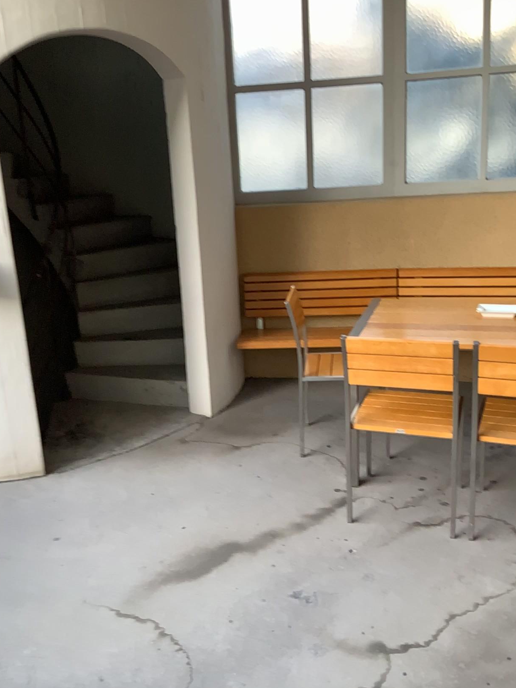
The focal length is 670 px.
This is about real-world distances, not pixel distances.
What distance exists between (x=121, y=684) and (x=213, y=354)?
242 cm

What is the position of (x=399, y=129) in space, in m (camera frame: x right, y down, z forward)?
(0.95, -1.43, 4.48)

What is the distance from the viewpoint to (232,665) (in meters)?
2.13

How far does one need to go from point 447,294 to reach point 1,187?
105 inches

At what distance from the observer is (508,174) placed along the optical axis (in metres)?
4.38

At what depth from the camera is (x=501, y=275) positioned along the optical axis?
14.3 feet

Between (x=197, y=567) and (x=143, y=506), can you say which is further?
(x=143, y=506)

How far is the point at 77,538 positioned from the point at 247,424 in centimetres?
143

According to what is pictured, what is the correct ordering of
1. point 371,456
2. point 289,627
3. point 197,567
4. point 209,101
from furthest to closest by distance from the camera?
point 209,101, point 371,456, point 197,567, point 289,627

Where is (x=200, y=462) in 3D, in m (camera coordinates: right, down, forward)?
(-0.31, 0.63, 3.59)

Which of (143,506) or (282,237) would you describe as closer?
(143,506)

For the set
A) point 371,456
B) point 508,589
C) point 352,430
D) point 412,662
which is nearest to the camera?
point 412,662

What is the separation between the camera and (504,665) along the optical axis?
2105 millimetres

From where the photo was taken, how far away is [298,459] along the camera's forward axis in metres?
3.59

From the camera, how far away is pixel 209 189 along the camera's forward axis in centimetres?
423

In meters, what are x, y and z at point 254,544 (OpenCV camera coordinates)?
(-0.02, 0.83, 2.79)

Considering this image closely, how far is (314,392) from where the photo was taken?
14.9 ft

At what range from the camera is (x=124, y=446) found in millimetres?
3847

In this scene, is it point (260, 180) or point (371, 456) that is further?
point (260, 180)

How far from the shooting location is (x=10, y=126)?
4.62m

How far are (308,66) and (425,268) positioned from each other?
1566 mm

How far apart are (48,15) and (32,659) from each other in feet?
8.77

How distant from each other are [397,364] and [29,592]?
1.65m
